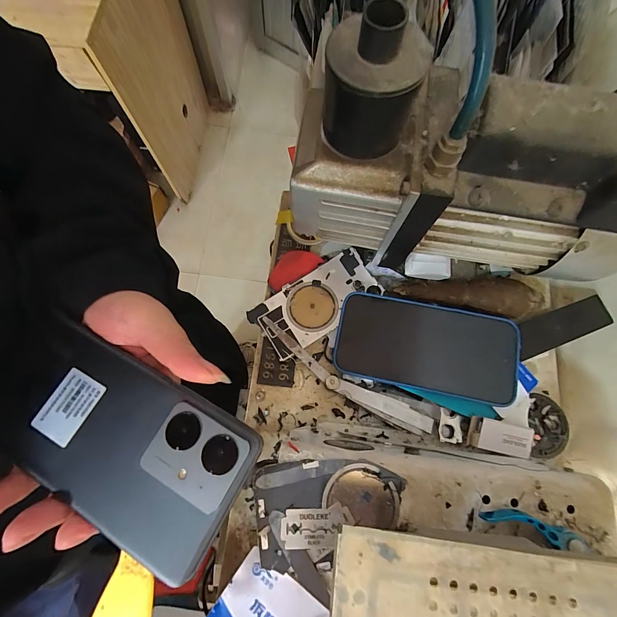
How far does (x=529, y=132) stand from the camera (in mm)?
183

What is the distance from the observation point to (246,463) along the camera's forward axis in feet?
0.537

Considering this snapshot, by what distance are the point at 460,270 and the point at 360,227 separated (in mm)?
142

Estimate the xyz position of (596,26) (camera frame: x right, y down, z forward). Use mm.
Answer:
(359, -352, 392)

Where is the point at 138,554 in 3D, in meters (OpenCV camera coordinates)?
(-0.081, 0.118, 0.151)

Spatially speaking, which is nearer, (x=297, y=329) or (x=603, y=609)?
(x=603, y=609)

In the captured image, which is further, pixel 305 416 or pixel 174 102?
pixel 174 102

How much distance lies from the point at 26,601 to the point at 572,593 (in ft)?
3.516

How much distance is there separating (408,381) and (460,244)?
0.413 feet

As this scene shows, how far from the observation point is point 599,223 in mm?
219

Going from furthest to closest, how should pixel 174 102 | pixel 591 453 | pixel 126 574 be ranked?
pixel 174 102
pixel 591 453
pixel 126 574

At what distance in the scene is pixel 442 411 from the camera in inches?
11.73

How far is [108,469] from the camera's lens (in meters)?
0.166

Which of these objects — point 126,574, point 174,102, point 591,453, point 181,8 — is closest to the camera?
point 126,574

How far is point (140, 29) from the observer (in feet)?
2.723

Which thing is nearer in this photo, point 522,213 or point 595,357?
point 522,213

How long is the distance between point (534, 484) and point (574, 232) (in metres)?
0.187

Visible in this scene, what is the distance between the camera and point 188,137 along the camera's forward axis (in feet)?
4.330

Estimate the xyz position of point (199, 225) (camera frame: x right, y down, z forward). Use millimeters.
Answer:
(-527, -401, 1516)

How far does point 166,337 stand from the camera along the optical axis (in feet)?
0.594

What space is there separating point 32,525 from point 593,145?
0.359m

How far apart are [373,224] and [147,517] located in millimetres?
236

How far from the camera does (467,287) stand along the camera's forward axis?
31.6 centimetres
